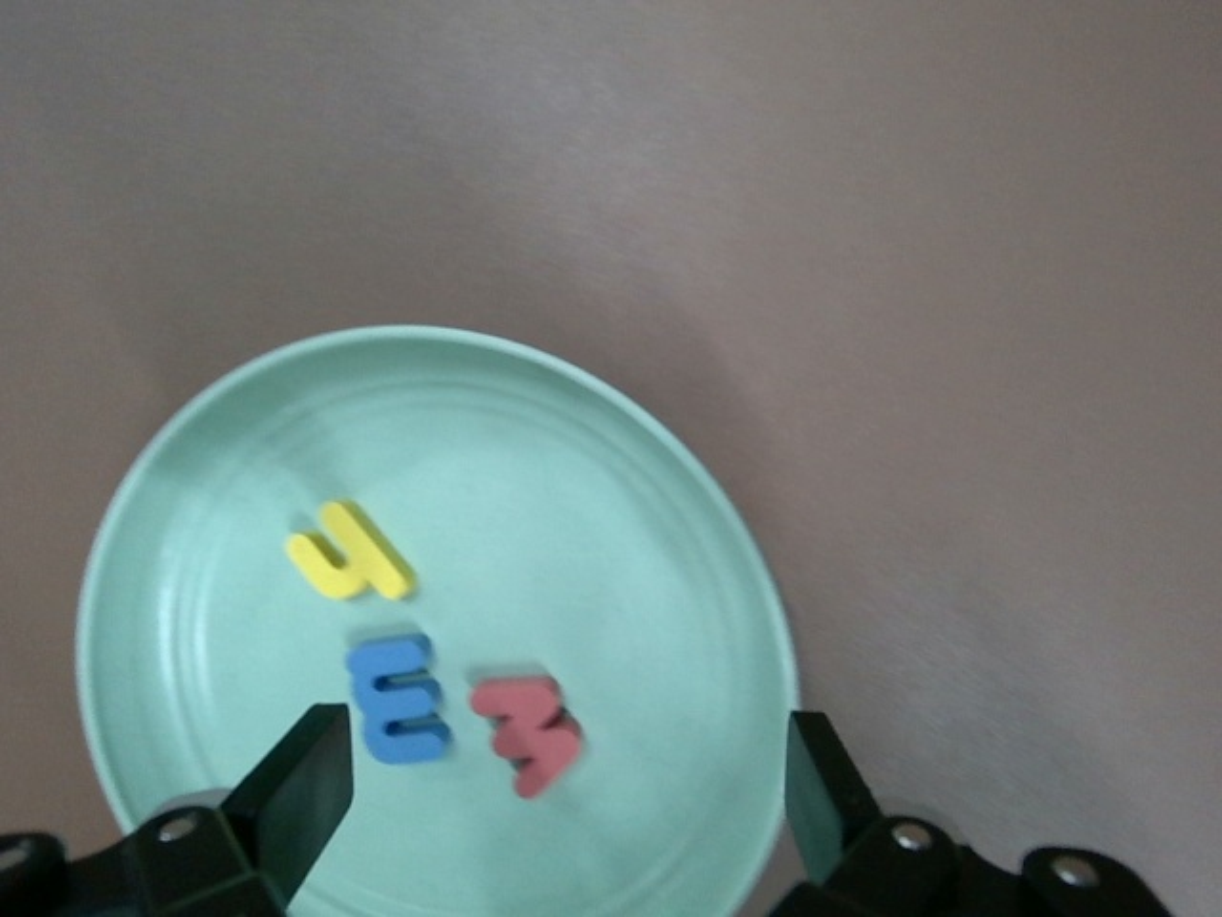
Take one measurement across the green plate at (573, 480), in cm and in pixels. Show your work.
Real size ≈ 19.4 cm
Opposite edges: (77, 621), (785, 621)
Apparent size = 785 − 77 = 708 px
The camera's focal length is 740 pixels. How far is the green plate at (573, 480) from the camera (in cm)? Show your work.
Distance from the camera = focal length × real size / apparent size = 740 × 19.4 / 708 = 20.3 cm
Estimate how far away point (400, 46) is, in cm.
20.5
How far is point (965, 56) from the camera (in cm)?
18.8
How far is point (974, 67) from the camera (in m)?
0.188
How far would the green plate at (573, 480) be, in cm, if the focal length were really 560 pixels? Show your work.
Distance from the camera = focal length × real size / apparent size = 560 × 19.4 / 708 = 15.3 cm
